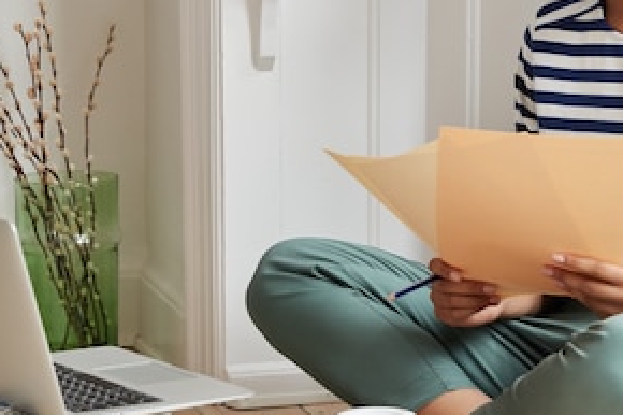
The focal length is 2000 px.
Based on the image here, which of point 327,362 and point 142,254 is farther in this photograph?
point 142,254

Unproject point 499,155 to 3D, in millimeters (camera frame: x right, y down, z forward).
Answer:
(183, -50, 1950)

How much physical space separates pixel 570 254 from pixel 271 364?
789mm

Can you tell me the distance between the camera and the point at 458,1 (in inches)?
107

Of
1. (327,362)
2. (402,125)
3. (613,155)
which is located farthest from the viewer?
(402,125)

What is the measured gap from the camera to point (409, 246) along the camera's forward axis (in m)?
2.80

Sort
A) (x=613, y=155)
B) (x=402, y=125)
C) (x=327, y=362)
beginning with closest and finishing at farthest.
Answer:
(x=613, y=155)
(x=327, y=362)
(x=402, y=125)

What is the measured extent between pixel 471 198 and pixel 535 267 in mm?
118

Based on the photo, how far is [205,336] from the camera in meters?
2.77

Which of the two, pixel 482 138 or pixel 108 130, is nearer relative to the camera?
pixel 482 138

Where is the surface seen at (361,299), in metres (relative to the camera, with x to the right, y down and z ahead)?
(0.06, 0.11, 2.34)

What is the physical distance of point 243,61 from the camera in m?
2.67

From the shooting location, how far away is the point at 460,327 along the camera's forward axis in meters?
2.30

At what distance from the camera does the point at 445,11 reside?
274 cm

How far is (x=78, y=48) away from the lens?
120 inches

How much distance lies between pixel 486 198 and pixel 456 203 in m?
0.03

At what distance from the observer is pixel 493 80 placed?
2736mm

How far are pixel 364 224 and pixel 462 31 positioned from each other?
0.98 feet

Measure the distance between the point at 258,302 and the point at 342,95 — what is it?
1.42 ft

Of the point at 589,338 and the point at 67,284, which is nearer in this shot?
the point at 589,338

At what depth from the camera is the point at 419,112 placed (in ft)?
9.03

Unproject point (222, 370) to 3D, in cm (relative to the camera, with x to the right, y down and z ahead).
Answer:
(-12, 22, 274)

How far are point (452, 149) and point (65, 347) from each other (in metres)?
1.09
